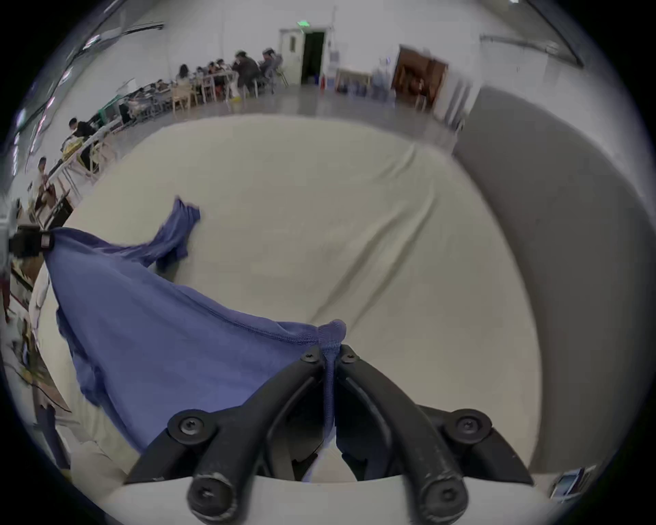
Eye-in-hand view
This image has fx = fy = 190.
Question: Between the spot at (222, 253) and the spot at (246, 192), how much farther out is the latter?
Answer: The spot at (246, 192) is 10.2 cm farther back.

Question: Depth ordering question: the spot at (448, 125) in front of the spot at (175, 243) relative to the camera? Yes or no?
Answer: no

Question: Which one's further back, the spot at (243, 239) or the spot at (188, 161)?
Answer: The spot at (188, 161) lies farther out.

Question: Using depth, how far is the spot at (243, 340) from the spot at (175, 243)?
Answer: Around 25.8 cm.

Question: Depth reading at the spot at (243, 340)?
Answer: It's about 22.3 cm away.

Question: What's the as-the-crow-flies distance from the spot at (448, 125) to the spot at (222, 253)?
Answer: That's roughly 662.0 cm.

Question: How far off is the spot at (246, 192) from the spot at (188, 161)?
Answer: My estimate is 36.3 cm.

